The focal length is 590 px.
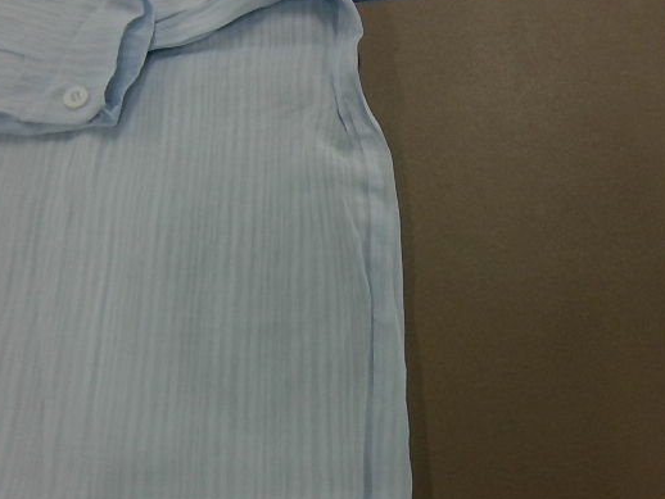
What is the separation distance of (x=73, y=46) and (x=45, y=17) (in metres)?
0.033

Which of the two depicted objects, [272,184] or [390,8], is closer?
[272,184]

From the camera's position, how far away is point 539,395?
225 mm

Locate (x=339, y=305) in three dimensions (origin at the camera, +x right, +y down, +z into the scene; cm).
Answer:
(0.3, 2.4, 24.9)

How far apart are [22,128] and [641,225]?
0.969 ft

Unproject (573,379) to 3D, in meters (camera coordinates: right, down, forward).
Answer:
(0.092, 0.050, 0.225)

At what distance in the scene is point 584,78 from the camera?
271 mm

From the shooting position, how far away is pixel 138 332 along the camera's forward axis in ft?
0.849

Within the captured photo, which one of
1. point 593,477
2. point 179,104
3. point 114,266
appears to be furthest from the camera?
point 179,104

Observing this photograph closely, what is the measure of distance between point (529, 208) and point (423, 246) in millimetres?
49

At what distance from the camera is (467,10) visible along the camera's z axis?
0.968 feet

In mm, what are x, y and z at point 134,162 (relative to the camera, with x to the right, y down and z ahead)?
(-96, -42, 290)

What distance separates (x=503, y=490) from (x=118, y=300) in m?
0.177

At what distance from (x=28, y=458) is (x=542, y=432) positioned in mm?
204

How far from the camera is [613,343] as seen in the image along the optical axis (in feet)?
0.745

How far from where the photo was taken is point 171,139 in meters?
0.292

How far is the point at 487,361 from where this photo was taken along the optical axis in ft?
0.762

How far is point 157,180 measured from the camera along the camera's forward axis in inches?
11.22

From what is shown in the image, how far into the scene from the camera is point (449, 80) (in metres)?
0.282

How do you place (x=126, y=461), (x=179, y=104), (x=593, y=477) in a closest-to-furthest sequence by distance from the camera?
(x=593, y=477), (x=126, y=461), (x=179, y=104)

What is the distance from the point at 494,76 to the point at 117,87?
0.186m

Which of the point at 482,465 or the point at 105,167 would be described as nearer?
the point at 482,465
